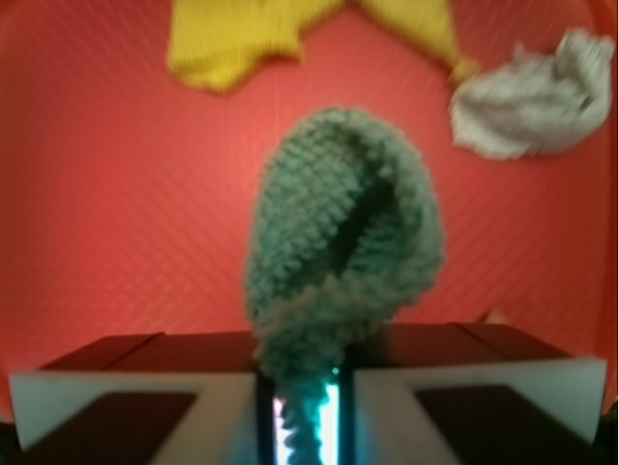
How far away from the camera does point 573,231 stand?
0.566 feet

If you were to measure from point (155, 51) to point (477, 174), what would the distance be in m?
0.195

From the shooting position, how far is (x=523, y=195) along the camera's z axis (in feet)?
0.567

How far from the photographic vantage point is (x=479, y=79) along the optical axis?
163 mm

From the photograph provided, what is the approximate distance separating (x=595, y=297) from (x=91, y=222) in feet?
1.017

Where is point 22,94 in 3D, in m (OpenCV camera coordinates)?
(-0.172, -0.090, 0.183)

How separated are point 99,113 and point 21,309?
0.141m

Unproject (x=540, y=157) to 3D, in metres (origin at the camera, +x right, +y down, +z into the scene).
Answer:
(0.139, -0.045, 0.170)

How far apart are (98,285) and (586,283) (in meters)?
0.298

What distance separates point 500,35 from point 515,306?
15.3cm

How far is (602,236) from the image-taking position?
6.74 inches

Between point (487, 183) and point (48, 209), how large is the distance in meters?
0.263

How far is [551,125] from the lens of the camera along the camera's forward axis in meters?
0.143

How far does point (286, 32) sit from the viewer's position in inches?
6.61

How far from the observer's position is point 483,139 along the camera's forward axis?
16.8 cm

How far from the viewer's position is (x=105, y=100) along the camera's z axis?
0.181m

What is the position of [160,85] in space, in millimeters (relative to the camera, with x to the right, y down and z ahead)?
(-77, -87, 178)

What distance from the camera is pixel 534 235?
175 mm
